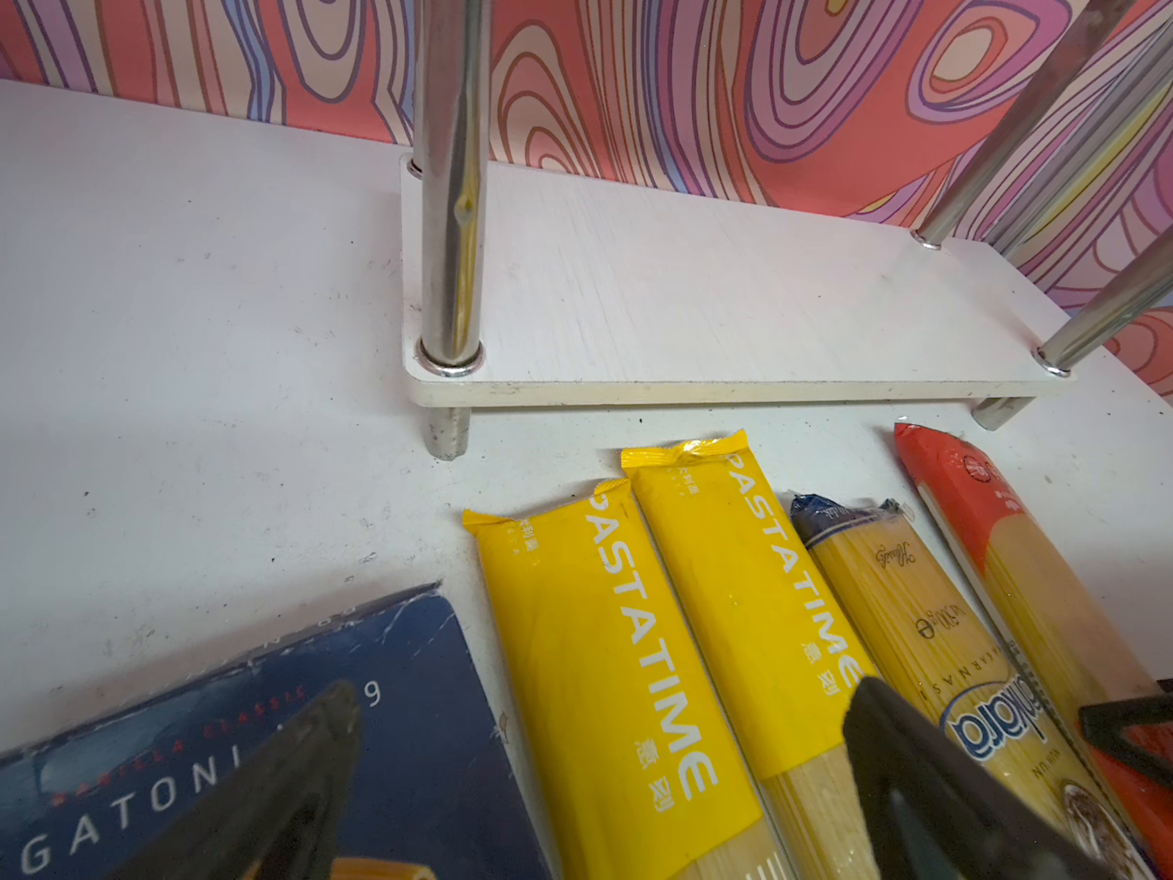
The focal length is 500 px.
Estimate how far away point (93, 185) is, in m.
0.33
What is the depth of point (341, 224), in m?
0.37
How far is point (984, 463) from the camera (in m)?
0.35
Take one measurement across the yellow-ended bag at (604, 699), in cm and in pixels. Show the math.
Physical size ≈ 7.9 cm
Opposite edges: (524, 723), (705, 671)
Size in pixels = √((705 − 524)² + (723 − 671)²) = 188 px
